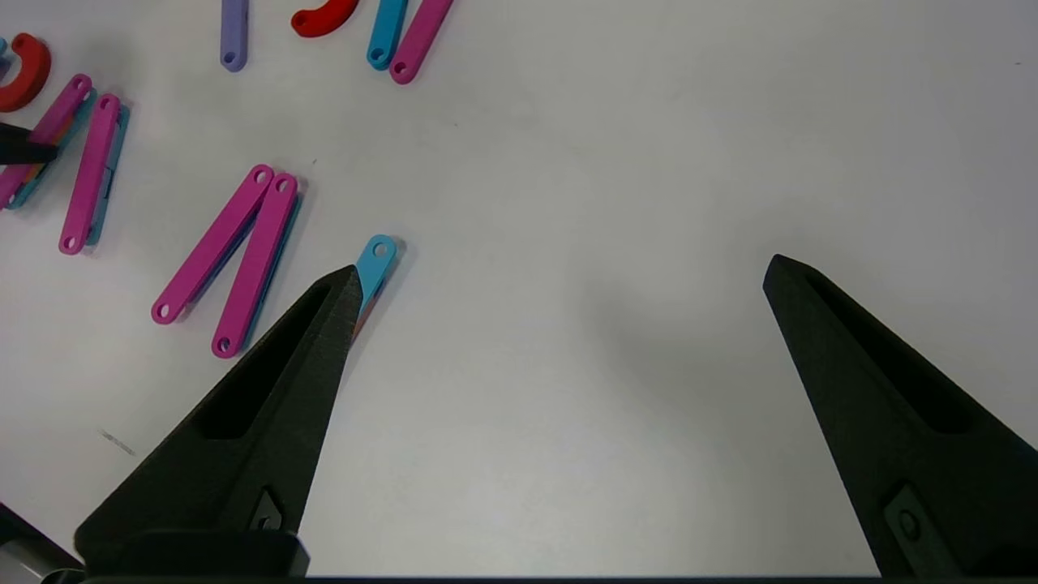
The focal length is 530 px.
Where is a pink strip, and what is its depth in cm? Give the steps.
Position in the image: (211, 250)
Edge pixels: (157, 323), (270, 168)
Size in the image = sqrt((270 - 157)^2 + (323 - 168)^2) = 192 px
Physical size ≈ 13.0 cm
Depth = focal length * physical size / size in the image = 530 * 13.0 / 192 = 35.9 cm
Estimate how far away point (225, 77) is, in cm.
40.5
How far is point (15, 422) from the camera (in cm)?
37.5
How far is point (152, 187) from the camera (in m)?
0.396
